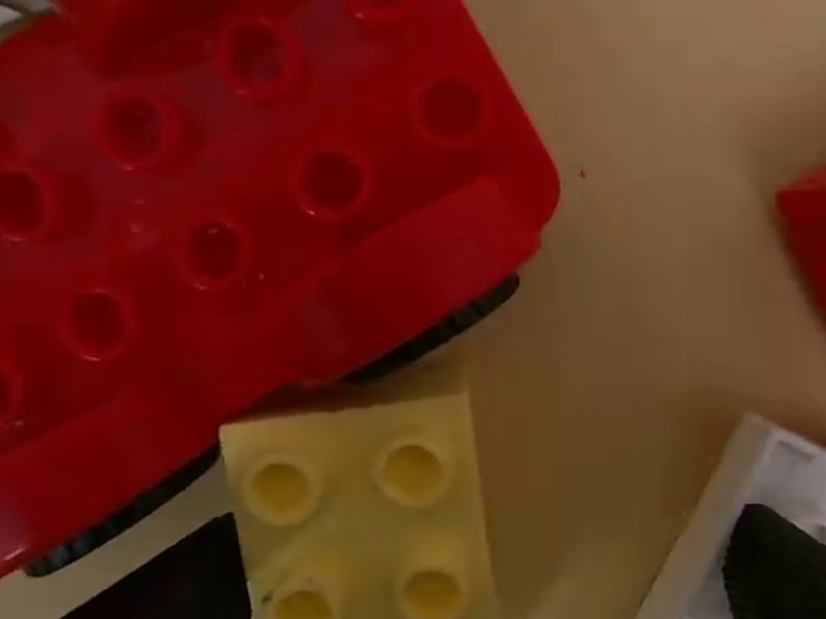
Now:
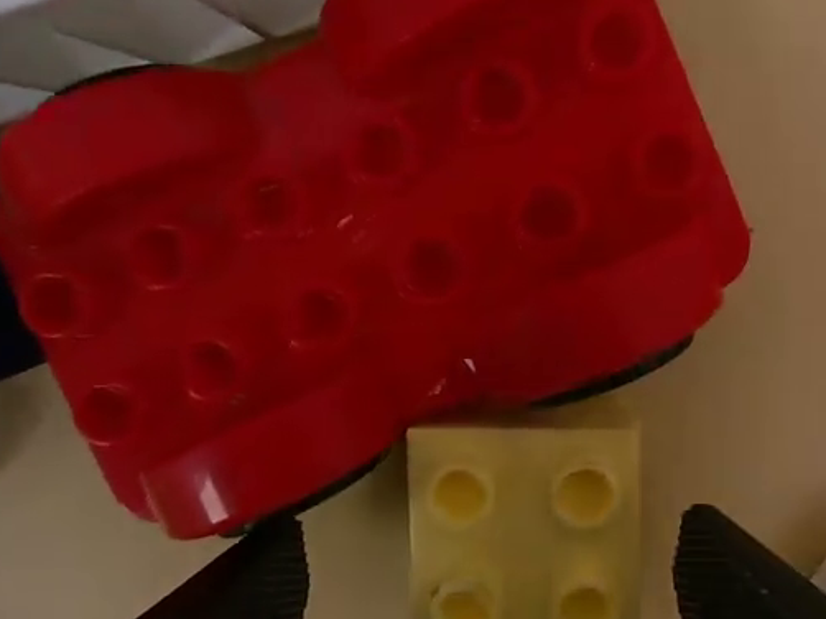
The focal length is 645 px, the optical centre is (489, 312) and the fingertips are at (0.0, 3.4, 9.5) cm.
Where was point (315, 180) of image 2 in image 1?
[72, 170]
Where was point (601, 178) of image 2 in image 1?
[384, 134]
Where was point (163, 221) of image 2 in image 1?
out of view
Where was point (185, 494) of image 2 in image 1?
out of view
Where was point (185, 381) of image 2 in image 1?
out of view
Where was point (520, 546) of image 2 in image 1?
[354, 536]
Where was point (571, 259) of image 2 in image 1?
[365, 224]
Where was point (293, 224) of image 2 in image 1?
[56, 224]
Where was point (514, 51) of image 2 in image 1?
[270, 5]
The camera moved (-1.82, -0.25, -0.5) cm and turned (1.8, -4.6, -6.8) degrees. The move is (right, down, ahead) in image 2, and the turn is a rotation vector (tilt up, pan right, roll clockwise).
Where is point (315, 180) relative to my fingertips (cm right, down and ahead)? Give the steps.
In image 1: (72, 170)
Lens distortion: small
With the camera's turn undone = (72, 170) rotated by (-1.8, 4.6, 6.8) degrees = (162, 154)
Parallax in x = 162 - 315 = -153 px
Pixels from centre = 162 - 489 = -327 px
Depth = (focal length * move right - pixels from centre * move ahead) / parallax = (645 * (-1.82) - (-327) * (-0.5)) / (-153) = (-1173.9 - 163.5) / (-153) = -1337.4 / (-153) = 8.7 cm
Right of the camera = (x - centre x) * depth / focal length = (315 - 489) * 8.7 / 645 = -2.3 cm
Down from the camera = (y - centre y) * depth / focal length = (180 - 312) * 8.7 / 645 = -1.8 cm
From the fingertips = (right, down, depth) - fingertips = (-2.3, -1.8, 8.7) - (0.0, 3.4, 9.5) = (-2.3, -5.2, -0.8) cm
Between the fingers? no
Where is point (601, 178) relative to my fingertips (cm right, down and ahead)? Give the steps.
In image 1: (384, 134)
Lens distortion: small
With the camera's turn undone = (384, 134) rotated by (-1.8, 4.6, 6.8) degrees = (457, 149)
Parallax in x = 457 - 601 = -144 px
Pixels from centre = 457 - 489 = -32 px
Depth = (focal length * move right - pixels from centre * move ahead) / parallax = (645 * (-1.82) - (-32) * (-0.5)) / (-144) = (-1173.9 - 16) / (-144) = -1189.9 / (-144) = 8.3 cm
Right of the camera = (x - centre x) * depth / focal length = (601 - 489) * 8.3 / 645 = 1.4 cm
Down from the camera = (y - centre y) * depth / focal length = (178 - 312) * 8.3 / 645 = -1.7 cm
From the fingertips = (right, down, depth) - fingertips = (1.4, -1.7, 8.3) - (0.0, 3.4, 9.5) = (1.4, -5.1, -1.2) cm
Between the fingers? no
